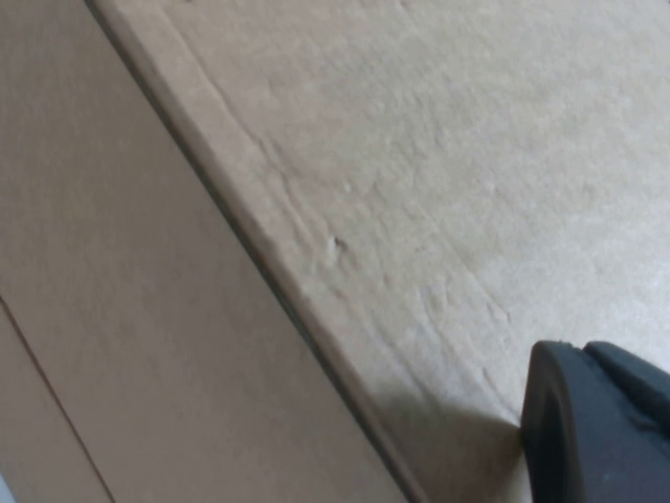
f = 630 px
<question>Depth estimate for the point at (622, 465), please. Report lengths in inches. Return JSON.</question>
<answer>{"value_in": 2.6}</answer>
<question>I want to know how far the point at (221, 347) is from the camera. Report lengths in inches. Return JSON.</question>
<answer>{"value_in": 5.4}</answer>
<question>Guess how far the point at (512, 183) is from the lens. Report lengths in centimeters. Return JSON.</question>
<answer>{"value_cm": 18.3}</answer>
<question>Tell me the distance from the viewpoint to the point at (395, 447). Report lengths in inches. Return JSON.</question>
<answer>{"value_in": 4.4}</answer>
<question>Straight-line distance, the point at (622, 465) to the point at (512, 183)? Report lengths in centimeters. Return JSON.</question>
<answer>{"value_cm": 12.6}</answer>
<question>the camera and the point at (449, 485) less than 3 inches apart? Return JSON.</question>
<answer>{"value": false}</answer>
